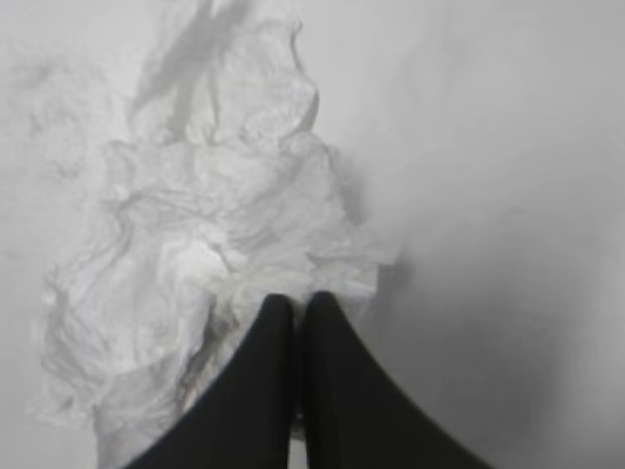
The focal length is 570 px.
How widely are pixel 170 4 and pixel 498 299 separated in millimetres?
121

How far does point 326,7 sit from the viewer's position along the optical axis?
0.502 ft

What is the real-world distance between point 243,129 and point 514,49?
7.5 centimetres

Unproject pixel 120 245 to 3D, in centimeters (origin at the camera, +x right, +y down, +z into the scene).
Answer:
(-5.2, 0.3, 15.7)

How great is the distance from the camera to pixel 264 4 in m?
0.15

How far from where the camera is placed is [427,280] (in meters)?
0.16

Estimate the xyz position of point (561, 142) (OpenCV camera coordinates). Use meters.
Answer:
(0.067, -0.025, 0.157)

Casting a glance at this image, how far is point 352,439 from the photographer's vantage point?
0.07 metres

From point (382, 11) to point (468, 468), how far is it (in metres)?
0.12

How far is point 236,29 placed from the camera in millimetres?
155

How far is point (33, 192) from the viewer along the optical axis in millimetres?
162

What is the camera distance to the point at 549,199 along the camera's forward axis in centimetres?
15.9

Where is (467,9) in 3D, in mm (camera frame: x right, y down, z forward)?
(41, -59, 152)

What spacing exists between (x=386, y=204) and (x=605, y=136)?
0.200ft

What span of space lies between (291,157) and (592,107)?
82 millimetres

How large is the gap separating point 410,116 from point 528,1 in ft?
0.14

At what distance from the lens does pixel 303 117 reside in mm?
156

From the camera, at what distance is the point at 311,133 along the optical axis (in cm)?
15.8
